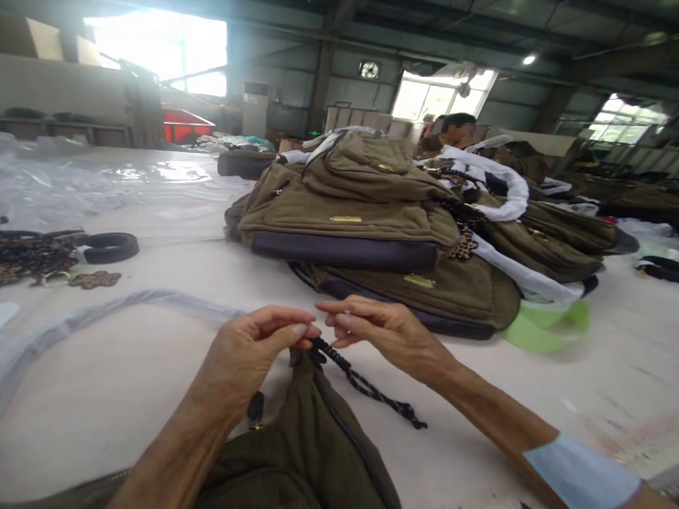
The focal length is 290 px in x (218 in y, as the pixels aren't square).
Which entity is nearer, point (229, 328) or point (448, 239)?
point (229, 328)

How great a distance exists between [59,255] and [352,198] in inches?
18.85

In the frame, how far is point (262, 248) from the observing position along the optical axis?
403mm

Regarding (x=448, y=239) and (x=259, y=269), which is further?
(x=259, y=269)

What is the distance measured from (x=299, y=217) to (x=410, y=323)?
0.776 ft

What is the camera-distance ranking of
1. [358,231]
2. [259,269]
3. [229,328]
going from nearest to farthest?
[229,328] < [358,231] < [259,269]

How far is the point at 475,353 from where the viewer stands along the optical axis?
0.421 m

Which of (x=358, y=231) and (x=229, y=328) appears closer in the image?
(x=229, y=328)

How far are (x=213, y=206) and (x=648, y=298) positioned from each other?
3.347 feet

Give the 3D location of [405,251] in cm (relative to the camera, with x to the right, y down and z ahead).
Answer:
(8.8, -0.8, 40.2)

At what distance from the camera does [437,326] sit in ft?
1.404

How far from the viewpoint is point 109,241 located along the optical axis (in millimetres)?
485

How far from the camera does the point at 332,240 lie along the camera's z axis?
40.0cm

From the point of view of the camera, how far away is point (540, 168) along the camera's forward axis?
1.204 m

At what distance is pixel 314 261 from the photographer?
412 millimetres

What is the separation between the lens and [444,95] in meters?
7.389

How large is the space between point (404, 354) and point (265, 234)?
258 mm

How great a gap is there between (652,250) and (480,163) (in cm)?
66.4

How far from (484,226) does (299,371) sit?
41.7cm

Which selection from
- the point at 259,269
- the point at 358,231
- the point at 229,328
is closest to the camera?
the point at 229,328

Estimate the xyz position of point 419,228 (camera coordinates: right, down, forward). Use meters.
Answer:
(0.109, -0.051, 0.406)

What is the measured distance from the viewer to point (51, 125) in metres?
1.618

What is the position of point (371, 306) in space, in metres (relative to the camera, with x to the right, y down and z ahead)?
(0.029, 0.066, 0.298)
